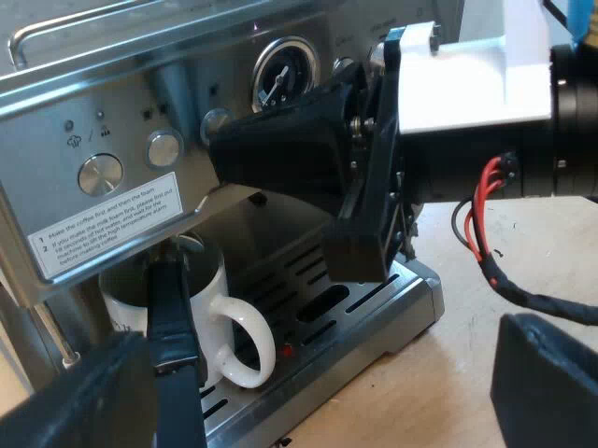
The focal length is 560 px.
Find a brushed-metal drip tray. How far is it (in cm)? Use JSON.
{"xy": [331, 327], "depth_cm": 45.8}
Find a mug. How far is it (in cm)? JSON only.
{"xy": [123, 284], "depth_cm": 35.7}
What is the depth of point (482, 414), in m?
0.46
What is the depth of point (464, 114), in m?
0.20
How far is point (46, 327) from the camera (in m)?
0.36
